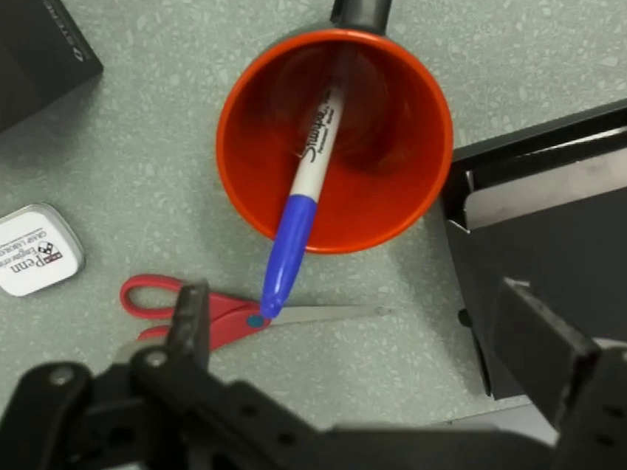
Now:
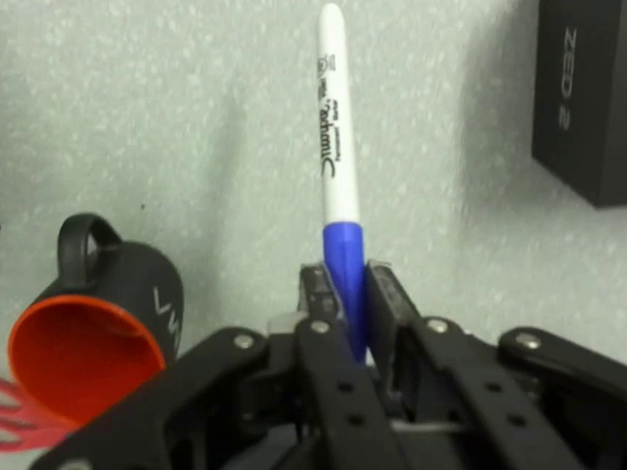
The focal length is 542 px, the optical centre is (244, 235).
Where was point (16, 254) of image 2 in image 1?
[130, 96]
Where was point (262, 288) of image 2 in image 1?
[459, 31]
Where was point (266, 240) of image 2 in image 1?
out of view
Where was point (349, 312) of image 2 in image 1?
on the gripper
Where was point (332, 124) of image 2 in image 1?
out of view
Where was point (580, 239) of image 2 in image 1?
out of view
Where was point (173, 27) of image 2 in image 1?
out of view
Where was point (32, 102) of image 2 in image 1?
out of view
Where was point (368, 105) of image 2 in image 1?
out of view
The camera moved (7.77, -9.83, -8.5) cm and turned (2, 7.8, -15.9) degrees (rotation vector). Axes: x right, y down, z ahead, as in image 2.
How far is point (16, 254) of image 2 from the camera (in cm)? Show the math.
Same point in image 1: (130, 96)
Lens distortion: small
With the camera's turn undone = (130, 96) rotated by (-2, -7.8, 15.9) degrees = (94, 75)
Parallax in y = 75 - 254 = -179 px
Pixels from centre = 75 - 235 = -160 px
Depth = (focal length · move down - pixels from centre · move ahead) / parallax = (542 · (-9.83) - (-160) · (-8.5)) / (-179) = (-5327.86 - 1360) / (-179) = -6687.86 / (-179) = 37.4 cm
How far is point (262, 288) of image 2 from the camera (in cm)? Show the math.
Same point in image 1: (459, 31)
Lens distortion: small
With the camera's turn undone = (459, 31) rotated by (-2, -7.8, 15.9) degrees = (418, 114)
Parallax in y = 114 - 288 = -174 px
Pixels from centre = 114 - 235 = -121 px
Depth = (focal length · move down - pixels from centre · move ahead) / parallax = (542 · (-9.83) - (-121) · (-8.5)) / (-174) = (-5327.86 - 1028.5) / (-174) = -6356.36 / (-174) = 36.5 cm
